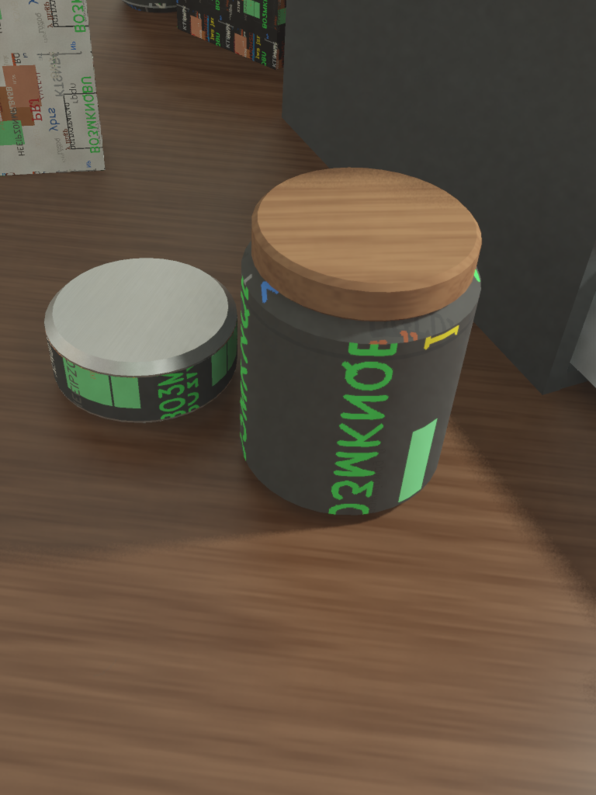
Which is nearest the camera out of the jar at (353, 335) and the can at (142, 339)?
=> the jar
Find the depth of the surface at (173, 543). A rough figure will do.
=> about 316 mm
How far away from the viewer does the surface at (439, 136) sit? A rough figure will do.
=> about 418 mm
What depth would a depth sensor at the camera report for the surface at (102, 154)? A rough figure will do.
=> about 520 mm
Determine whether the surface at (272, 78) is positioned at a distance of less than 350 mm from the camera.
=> no
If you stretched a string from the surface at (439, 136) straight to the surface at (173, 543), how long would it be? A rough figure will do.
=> about 245 mm
